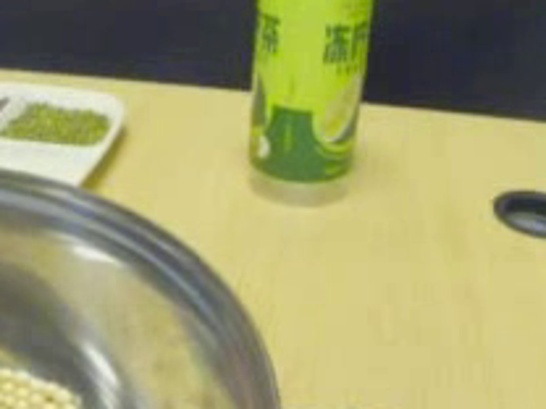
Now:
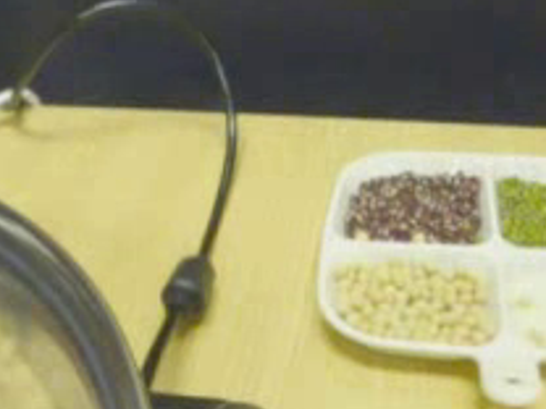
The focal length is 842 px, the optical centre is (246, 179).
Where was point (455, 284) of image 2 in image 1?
out of view
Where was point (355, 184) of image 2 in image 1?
out of view
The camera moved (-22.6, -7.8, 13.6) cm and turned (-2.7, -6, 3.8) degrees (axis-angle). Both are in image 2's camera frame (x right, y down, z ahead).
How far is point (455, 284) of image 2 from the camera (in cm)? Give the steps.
Match in image 1: out of view, so can't triangulate
Depth ≈ 35.4 cm
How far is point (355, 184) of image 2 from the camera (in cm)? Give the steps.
Match in image 1: out of view, so can't triangulate
Depth ≈ 42.8 cm
